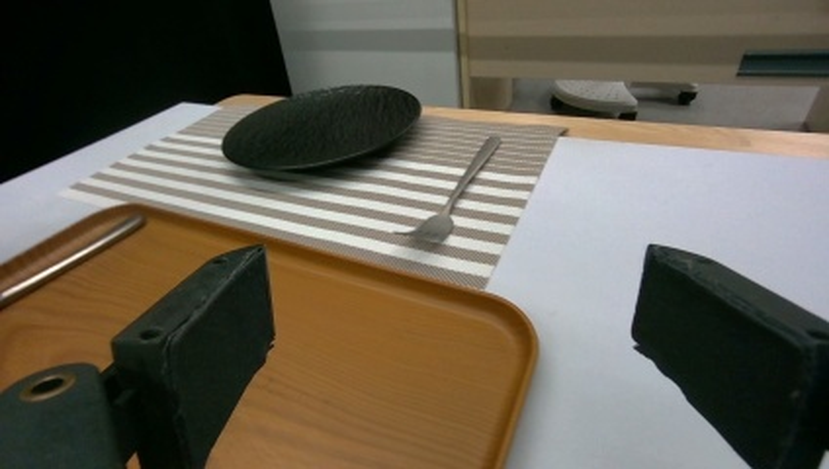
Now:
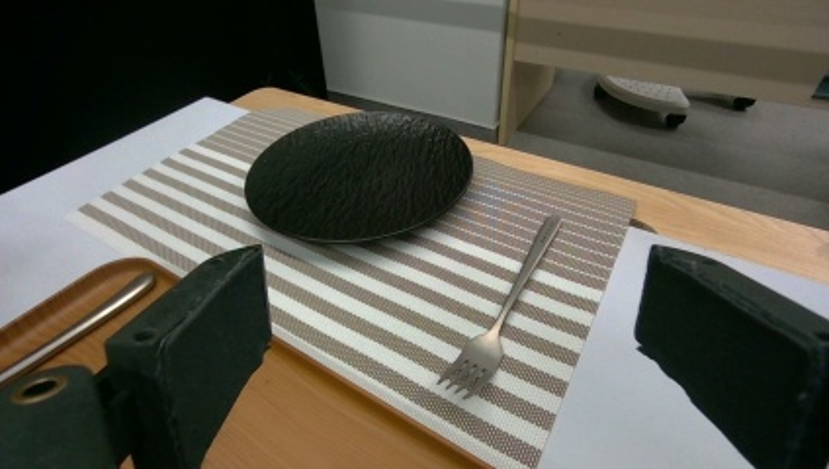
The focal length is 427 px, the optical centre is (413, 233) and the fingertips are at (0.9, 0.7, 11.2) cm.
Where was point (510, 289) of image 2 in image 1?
[456, 186]
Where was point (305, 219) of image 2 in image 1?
[277, 161]
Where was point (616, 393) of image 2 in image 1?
[551, 237]
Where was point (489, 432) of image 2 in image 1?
[444, 274]
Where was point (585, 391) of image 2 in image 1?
[524, 241]
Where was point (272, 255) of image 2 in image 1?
[251, 193]
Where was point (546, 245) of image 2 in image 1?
[487, 156]
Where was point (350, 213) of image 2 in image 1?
[317, 155]
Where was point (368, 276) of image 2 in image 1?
[335, 194]
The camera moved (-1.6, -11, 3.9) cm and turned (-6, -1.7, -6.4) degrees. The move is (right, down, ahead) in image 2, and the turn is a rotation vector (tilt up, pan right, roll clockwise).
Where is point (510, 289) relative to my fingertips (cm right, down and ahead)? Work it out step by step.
In image 1: (456, 186)
Lens distortion: small
Corrected for the turn = (456, 186) rotated by (6, 1.7, 6.4) degrees = (477, 146)
Disparity in y = 146 − 289 = -143 px
Pixels from centre = 146 − 233 = -87 px
Depth = (focal length × move down − pixels from centre × move ahead) ÷ disparity = (427 × (-11) − (-87) × 3.9) ÷ (-143) = (-4697 − (-339.3)) ÷ (-143) = -4357.7 ÷ (-143) = 30.5 cm
Right of the camera = (x − centre x) × depth ÷ focal length = (510 − 413) × 30.5 ÷ 427 = 6.9 cm
Down from the camera = (y − centre y) × depth ÷ focal length = (289 − 233) × 30.5 ÷ 427 = 4.0 cm
Offset = (right, down, depth) − fingertips = (6.9, 4.0, 30.5) − (0.9, 0.7, 11.2) = (6.0, 3.3, 19.3) cm
Between the fingers? no
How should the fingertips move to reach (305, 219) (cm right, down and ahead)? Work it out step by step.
In image 1: (277, 161)
Lens distortion: small
Corrected for the turn = (277, 161) rotated by (6, 1.7, 6.4) degrees = (299, 101)
Disparity in y = 101 − 219 = -118 px
Pixels from centre = 101 − 233 = -132 px
Depth = (focal length × move down − pixels from centre × move ahead) ÷ disparity = (427 × (-11) − (-132) × 3.9) ÷ (-118) = (-4697 − (-514.8)) ÷ (-118) = -4182.2 ÷ (-118) = 35.4 cm
Right of the camera = (x − centre x) × depth ÷ focal length = (305 − 413) × 35.4 ÷ 427 = -9.0 cm
Down from the camera = (y − centre y) × depth ÷ focal length = (219 − 233) × 35.4 ÷ 427 = -1.2 cm
Offset = (right, down, depth) − fingertips = (-9.0, -1.2, 35.4) − (0.9, 0.7, 11.2) = (-9.9, -1.9, 24.2) cm
Between the fingers? no
